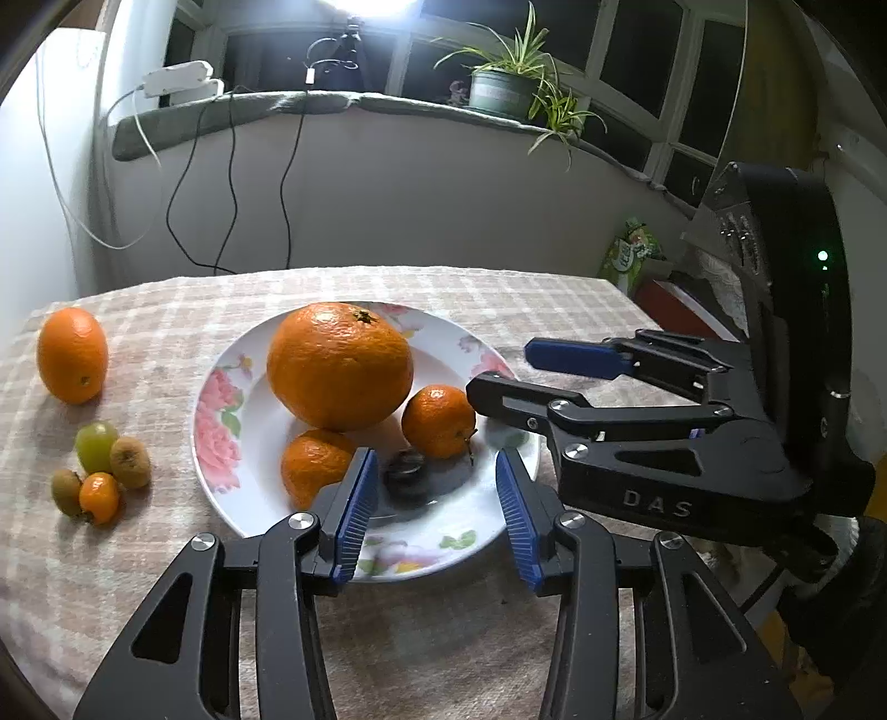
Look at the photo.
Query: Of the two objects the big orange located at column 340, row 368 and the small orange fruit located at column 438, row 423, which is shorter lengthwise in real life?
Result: the small orange fruit
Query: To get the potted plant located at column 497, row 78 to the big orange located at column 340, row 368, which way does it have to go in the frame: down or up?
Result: down
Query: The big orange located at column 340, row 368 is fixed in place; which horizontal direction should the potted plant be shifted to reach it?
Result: left
